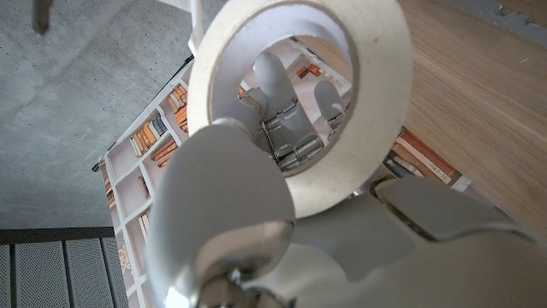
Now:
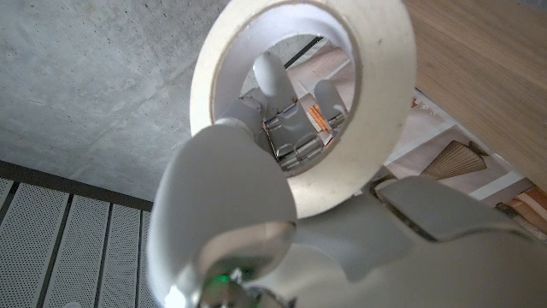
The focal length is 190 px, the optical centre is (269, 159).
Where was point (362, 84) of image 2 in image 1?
moved
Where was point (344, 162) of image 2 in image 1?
moved
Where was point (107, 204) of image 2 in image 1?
[4, 247]
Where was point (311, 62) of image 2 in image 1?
hidden
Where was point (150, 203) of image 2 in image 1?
[75, 229]
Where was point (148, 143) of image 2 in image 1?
[46, 160]
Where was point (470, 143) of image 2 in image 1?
hidden
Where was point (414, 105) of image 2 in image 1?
[318, 74]
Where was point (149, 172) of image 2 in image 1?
[61, 194]
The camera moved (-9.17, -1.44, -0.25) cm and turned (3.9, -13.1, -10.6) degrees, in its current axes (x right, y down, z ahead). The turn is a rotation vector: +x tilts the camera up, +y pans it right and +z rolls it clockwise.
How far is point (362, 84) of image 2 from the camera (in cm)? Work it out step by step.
Same point in image 1: it moved, so can't triangulate
Depth ≈ 7.3 cm
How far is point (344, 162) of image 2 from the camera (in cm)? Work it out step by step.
Same point in image 1: it moved, so can't triangulate
Depth ≈ 7.4 cm
